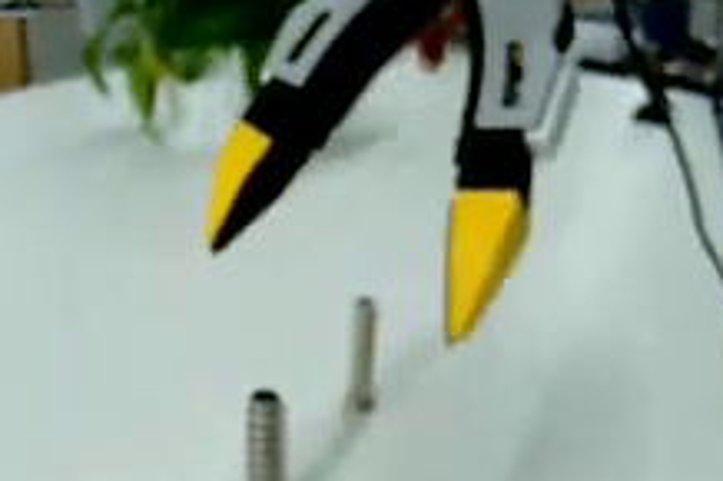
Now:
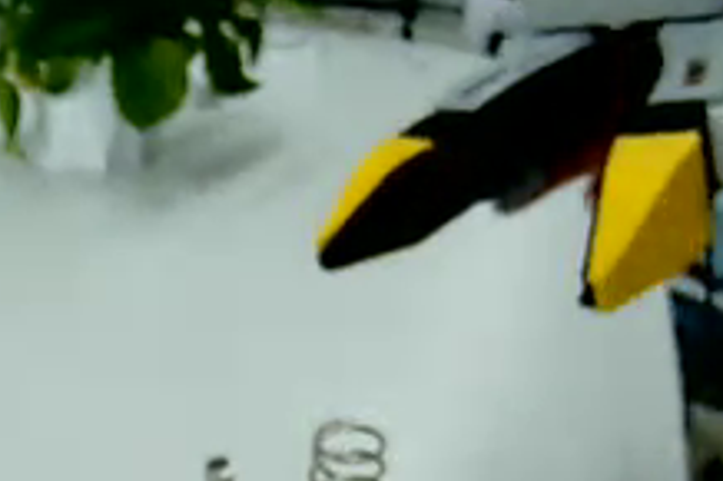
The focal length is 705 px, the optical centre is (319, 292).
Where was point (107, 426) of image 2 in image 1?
[256, 321]
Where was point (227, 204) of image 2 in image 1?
[345, 177]
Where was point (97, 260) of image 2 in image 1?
hidden
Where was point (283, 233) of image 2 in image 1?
[397, 198]
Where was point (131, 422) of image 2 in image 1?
[276, 319]
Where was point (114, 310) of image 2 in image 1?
[254, 246]
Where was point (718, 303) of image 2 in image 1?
out of view
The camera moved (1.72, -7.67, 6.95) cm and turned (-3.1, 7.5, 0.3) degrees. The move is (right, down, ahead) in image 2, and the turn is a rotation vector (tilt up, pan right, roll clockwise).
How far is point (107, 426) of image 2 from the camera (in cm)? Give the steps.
Match in image 1: (256, 321)
Lens distortion: too large to triangulate
Depth: about 36.1 cm
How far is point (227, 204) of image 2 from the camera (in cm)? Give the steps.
Match in image 1: (345, 177)
Lens distortion: small
Without the rotation = (345, 177) rotated by (3.1, -7.5, -0.3) degrees = (252, 137)
Disparity in y = 137 - 204 = -67 px
Pixels from centre = 137 - 292 = -155 px
Depth = (focal length * move down - pixels from centre * move ahead) / disparity = (705 * (-7.67) - (-155) * 6.95) / (-67) = (-5407.35 - (-1077.25)) / (-67) = -4330.1 / (-67) = 64.6 cm
